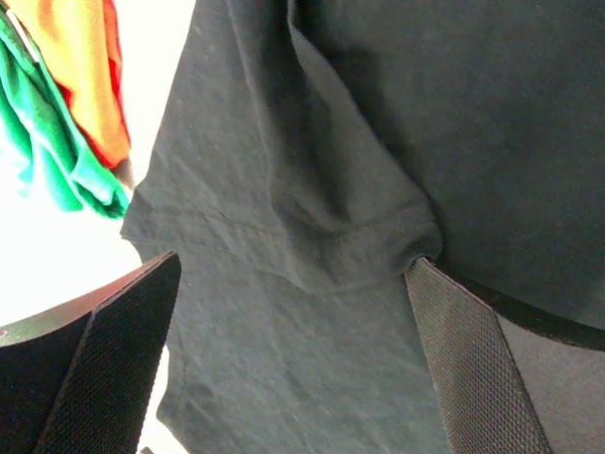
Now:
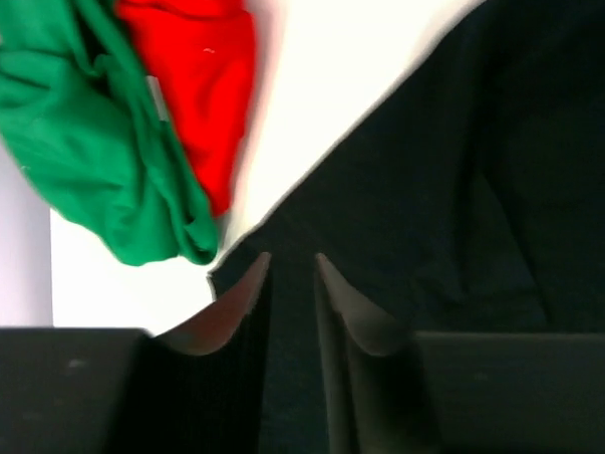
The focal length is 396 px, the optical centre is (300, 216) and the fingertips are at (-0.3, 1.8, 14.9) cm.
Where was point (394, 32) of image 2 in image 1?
out of view
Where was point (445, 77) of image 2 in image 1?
out of view
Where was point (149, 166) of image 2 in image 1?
[19, 110]
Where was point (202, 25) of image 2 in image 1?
out of view
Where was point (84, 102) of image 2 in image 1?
out of view
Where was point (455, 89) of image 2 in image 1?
out of view
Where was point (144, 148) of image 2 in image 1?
[10, 91]
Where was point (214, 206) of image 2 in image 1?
[100, 151]
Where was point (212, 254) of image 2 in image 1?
[120, 207]
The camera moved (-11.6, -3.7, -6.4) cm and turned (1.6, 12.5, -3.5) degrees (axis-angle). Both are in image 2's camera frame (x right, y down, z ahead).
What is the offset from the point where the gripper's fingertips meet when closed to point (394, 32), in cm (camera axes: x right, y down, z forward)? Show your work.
Same point in image 1: out of view, so can't triangulate
Estimated depth ≈ 21.4 cm
Right of the camera = (x − centre x) × depth ÷ focal length = (394 − 300) × 21.4 ÷ 396 = 5.1 cm
Down from the camera = (y − centre y) × depth ÷ focal length = (32 − 216) × 21.4 ÷ 396 = -9.9 cm
From the fingertips = (right, down, depth) − fingertips = (5.1, -9.9, 21.4) − (-0.3, 1.8, 14.9) = (5.4, -11.7, 6.5) cm
If I closed now, would that point be between the fingertips? no
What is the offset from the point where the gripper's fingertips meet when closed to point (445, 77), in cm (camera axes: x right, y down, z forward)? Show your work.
Same point in image 1: out of view, so can't triangulate
Estimated depth ≈ 19.9 cm
Right of the camera = (x − centre x) × depth ÷ focal length = (445 − 300) × 19.9 ÷ 396 = 7.3 cm
Down from the camera = (y − centre y) × depth ÷ focal length = (77 − 216) × 19.9 ÷ 396 = -7.0 cm
From the fingertips = (right, down, depth) − fingertips = (7.3, -7.0, 19.9) − (-0.3, 1.8, 14.9) = (7.6, -8.8, 5.0) cm
If I closed now, would that point be between the fingertips? no
